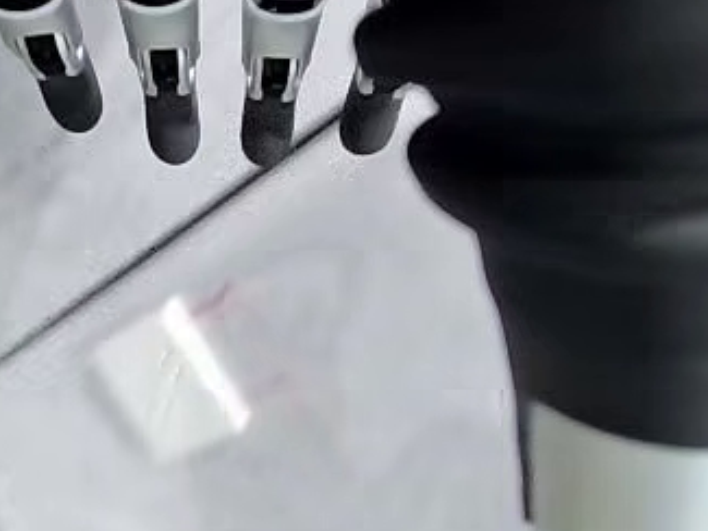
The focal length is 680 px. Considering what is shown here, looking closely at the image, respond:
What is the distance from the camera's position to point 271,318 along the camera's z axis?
0.358 meters

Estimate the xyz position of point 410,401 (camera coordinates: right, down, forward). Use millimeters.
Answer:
(26, 66, 342)

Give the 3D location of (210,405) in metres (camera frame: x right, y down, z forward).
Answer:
(-0.086, 0.084, 0.400)

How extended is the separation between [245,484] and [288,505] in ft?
0.099

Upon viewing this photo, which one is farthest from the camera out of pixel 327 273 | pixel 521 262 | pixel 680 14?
pixel 327 273

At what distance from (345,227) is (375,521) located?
169 millimetres

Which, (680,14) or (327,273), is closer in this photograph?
(680,14)

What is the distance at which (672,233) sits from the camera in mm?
66

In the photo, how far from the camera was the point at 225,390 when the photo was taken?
39.0 centimetres

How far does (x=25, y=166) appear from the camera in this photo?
1.270 ft

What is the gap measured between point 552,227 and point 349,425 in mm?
307

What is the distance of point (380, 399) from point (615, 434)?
0.272 m

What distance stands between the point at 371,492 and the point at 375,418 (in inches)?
1.90

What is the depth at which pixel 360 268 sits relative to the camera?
0.325 metres

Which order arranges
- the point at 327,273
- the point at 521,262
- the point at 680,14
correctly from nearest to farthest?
the point at 680,14 → the point at 521,262 → the point at 327,273

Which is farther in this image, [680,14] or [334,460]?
[334,460]

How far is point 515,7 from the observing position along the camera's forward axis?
0.059 metres

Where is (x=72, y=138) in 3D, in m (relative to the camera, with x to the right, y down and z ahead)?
(-0.158, -0.072, 0.363)

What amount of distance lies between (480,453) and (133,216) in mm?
217

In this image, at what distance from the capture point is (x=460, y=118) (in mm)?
74

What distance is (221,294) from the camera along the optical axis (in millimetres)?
365

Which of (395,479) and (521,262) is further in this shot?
(395,479)

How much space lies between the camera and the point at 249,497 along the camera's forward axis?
1.362 ft
